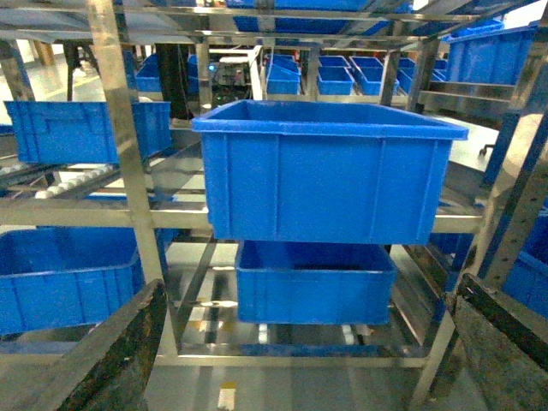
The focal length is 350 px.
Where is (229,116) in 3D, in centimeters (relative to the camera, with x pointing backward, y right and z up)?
(-62.8, -9.9, 17.6)

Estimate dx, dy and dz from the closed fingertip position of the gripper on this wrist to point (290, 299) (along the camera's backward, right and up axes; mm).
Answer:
(-820, 9, -208)

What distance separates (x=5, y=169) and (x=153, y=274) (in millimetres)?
532

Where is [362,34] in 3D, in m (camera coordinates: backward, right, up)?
(-0.976, 0.222, 0.505)

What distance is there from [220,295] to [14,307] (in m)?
0.670

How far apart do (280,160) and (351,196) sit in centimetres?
10.9

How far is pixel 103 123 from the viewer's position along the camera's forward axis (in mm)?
897

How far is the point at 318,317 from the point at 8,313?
2.555ft

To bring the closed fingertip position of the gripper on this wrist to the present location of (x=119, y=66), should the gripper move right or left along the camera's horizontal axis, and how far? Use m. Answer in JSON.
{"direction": "left", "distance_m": 0.252}

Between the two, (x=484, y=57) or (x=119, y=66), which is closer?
(x=119, y=66)

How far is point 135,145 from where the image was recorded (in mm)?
559

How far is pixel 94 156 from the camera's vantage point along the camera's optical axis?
923mm

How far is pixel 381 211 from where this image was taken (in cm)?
48.1

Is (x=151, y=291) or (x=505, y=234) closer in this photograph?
(x=151, y=291)

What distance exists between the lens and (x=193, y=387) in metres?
1.058

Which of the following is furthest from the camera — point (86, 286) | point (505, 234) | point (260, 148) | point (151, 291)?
point (86, 286)

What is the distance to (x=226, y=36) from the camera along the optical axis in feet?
3.407

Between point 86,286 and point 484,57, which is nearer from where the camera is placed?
point 86,286

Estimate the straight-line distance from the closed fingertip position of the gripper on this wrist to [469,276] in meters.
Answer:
0.046

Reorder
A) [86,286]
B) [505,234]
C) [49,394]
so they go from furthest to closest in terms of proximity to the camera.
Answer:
[86,286]
[505,234]
[49,394]

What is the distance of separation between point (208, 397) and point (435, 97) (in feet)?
3.785

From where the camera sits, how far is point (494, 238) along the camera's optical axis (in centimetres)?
74.0

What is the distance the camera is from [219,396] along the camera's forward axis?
1.032 m

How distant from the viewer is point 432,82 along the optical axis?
1.140 metres

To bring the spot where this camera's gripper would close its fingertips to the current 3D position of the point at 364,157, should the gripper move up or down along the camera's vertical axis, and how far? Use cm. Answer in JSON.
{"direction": "up", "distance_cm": 9.5}

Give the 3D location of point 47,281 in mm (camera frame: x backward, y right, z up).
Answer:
(-838, -579, -169)

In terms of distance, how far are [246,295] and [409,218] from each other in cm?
55.1
